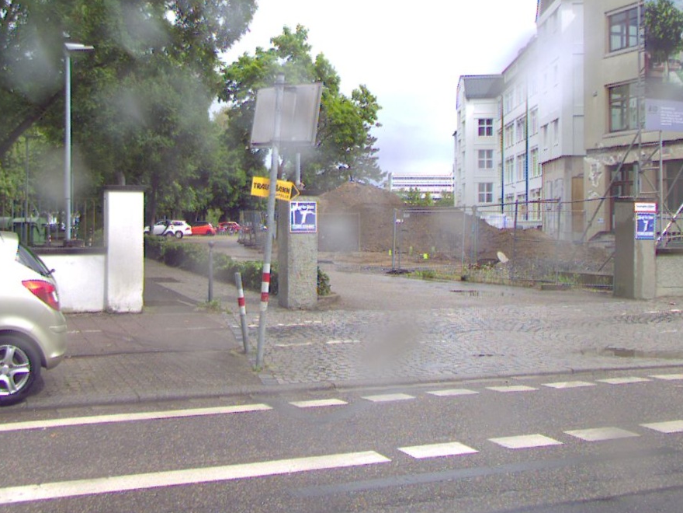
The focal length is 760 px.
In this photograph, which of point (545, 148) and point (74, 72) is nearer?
point (74, 72)

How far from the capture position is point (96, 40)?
15603mm

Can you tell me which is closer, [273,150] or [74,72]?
[273,150]

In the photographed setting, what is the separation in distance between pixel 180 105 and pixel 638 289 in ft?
41.9

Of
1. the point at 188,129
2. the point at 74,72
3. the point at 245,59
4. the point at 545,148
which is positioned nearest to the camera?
the point at 74,72

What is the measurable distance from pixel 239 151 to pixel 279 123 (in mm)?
33033

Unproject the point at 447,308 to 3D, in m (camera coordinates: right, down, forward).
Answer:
(1.70, 0.82, 13.21)

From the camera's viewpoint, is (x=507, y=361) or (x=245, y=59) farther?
(x=245, y=59)

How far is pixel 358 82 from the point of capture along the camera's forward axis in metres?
42.6

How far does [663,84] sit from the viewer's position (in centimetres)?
1754

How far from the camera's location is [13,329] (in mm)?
6352

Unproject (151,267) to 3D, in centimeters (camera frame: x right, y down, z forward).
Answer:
(-478, 29, 1873)

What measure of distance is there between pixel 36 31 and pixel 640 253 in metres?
13.2

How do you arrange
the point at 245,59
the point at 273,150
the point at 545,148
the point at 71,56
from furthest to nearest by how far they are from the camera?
the point at 545,148
the point at 245,59
the point at 71,56
the point at 273,150

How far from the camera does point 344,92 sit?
41526 millimetres

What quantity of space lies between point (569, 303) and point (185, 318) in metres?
7.21

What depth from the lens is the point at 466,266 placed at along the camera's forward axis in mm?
21486

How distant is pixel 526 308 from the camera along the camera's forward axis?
13883 millimetres

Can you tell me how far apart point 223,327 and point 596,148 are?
38179 millimetres

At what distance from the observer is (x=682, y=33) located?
1782 cm

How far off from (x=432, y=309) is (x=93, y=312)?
5.44 m

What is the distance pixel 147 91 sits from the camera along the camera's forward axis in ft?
55.0

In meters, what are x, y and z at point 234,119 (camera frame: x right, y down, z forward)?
(-5.95, -7.28, 41.71)
